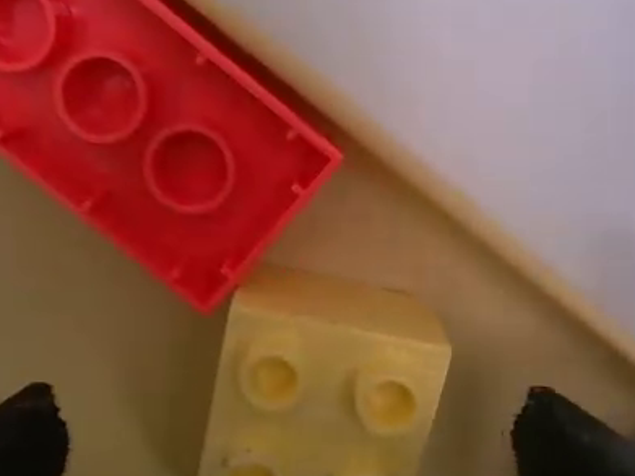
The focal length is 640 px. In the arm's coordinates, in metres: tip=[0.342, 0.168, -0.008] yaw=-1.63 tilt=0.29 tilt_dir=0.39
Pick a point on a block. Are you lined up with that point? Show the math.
Block: pixel (332, 364)
Where the gripper would land: (286, 421)
Gap right in the picture ≈ 0.006 m
Gap up in the picture ≈ 0.009 m
Picture right, in the arm's axes = (cos(yaw), sin(yaw)) = (cos(-1.63), sin(-1.63)) = (-0.059, -0.998)
Picture up, in the arm's axes = (-sin(yaw), cos(yaw)) = (0.998, -0.059)
Move = gap right · picture right + gap up · picture up = 0.006 · (-0.059, -0.998) + 0.009 · (0.998, -0.059) = (0.009, -0.007) m
Target = tip + move = (0.342, 0.168) + (0.009, -0.007) = (0.351, 0.161) m
Distance to move = √(0.009² + (-0.007)²) = 0.011 m
Lined up (within 0.02 m)? 0.011 < 0.02, so yes
